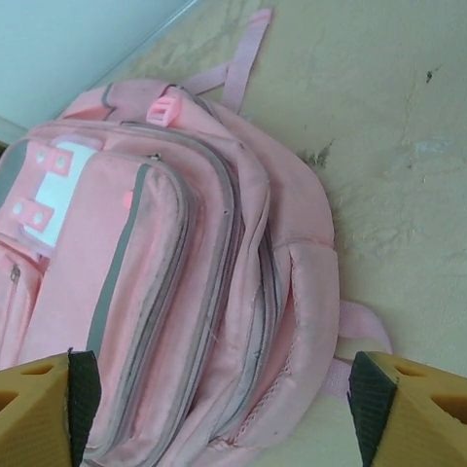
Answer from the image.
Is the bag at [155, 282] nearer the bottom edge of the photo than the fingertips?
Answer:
No
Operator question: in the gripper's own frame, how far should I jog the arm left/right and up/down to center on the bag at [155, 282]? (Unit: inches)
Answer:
Left by 1.8 in, then down by 2.9 in
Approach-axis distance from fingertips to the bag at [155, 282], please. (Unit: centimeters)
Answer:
About 14.4 cm
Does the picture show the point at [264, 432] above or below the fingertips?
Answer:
Below
